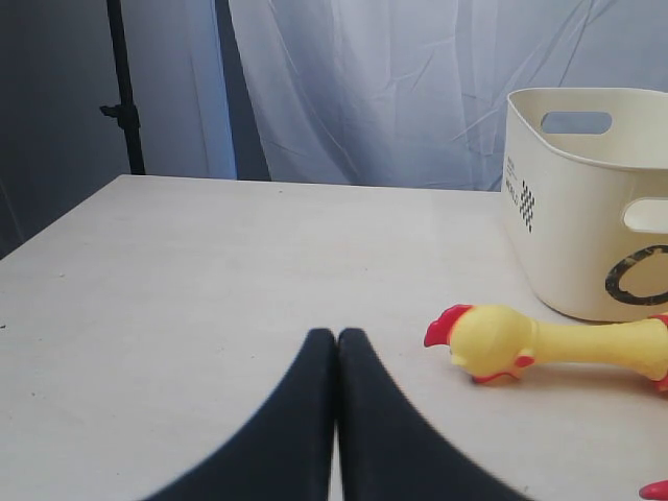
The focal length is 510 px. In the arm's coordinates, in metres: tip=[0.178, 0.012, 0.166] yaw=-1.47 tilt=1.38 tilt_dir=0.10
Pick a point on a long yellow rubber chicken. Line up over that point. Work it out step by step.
Long yellow rubber chicken: pixel (495, 341)
Spot straight below the gripper: below the image
Error right in the image ≈ 0.108 m
Error up in the image ≈ 0.173 m
Image right, in the arm's axes = (cos(yaw), sin(yaw)) = (cos(-1.47), sin(-1.47)) = (0.101, -0.995)
Image up, in the arm's axes = (-sin(yaw), cos(yaw)) = (0.995, 0.101)
Move = error right * image right + error up * image up = 0.108 * (0.101, -0.995) + 0.173 * (0.995, 0.101) = (0.183, -0.090) m
Target = tip + move = (0.178, 0.012) + (0.183, -0.090) = (0.361, -0.078) m
Length of the move = sqrt(0.183^2 + (-0.090)^2) = 0.204 m
Lined up to begin with (within 0.02 m)? 0.204 >= 0.02, so no
